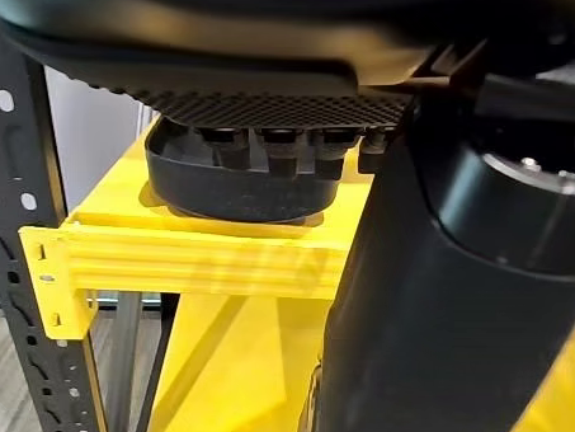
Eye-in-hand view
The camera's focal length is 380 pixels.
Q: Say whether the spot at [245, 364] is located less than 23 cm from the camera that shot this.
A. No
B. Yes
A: A. No
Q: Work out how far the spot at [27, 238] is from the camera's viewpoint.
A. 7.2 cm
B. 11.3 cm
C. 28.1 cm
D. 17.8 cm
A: C. 28.1 cm
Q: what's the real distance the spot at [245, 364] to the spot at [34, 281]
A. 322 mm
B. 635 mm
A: A. 322 mm
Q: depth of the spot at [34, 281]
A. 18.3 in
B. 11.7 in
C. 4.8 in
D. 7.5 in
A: B. 11.7 in
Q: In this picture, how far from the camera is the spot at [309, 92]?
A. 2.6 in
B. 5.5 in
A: A. 2.6 in
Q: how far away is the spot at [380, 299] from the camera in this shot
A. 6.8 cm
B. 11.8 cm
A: A. 6.8 cm
